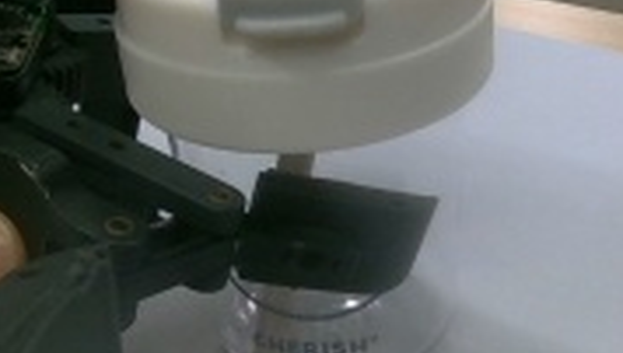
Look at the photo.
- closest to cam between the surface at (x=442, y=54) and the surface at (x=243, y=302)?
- the surface at (x=442, y=54)
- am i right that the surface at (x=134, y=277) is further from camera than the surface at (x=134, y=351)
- no
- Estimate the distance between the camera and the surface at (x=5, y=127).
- 139 mm
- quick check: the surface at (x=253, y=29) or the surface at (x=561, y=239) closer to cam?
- the surface at (x=253, y=29)
